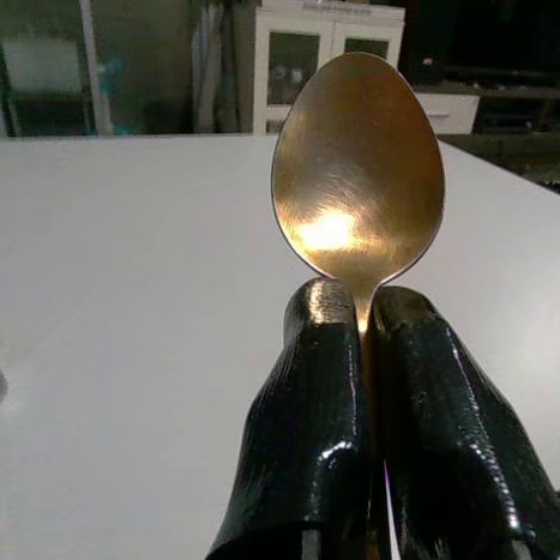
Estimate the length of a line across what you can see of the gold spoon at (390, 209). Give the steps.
True size ≈ 4.0 cm
Endpoints: (300, 256), (442, 183)
Size in pixels = √((442 - 300)² + (256 - 183)²) = 160 px
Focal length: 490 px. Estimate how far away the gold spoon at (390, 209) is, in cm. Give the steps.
Distance from the camera = focal length · true size / size in pixels = 490 · 4.0 / 160 = 12.2 cm
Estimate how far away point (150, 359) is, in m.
0.294
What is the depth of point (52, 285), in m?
0.354
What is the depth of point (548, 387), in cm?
30.9
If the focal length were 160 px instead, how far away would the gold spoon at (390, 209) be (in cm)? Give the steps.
Distance from the camera = focal length · true size / size in pixels = 160 · 4.0 / 160 = 4.0 cm
